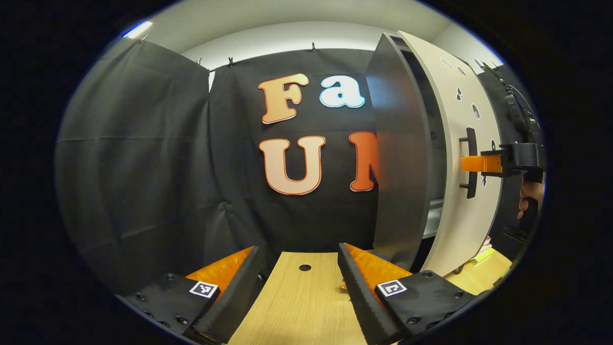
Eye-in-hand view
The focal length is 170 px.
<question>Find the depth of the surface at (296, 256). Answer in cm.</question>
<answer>77.6 centimeters.</answer>
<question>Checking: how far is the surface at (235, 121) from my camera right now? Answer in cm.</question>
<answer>Around 80.8 centimeters.</answer>
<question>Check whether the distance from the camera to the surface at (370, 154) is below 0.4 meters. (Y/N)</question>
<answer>N</answer>
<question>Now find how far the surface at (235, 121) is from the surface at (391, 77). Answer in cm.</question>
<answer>Roughly 78.4 centimeters in a straight line.</answer>
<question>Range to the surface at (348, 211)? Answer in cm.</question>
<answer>Depth: 80.6 centimeters.</answer>
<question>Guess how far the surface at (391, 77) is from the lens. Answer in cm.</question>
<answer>Roughly 36.1 centimeters from the viewpoint.</answer>
